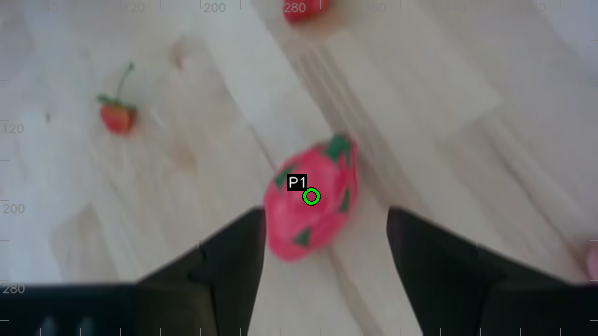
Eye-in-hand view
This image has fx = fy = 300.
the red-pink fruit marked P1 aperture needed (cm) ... 4.8
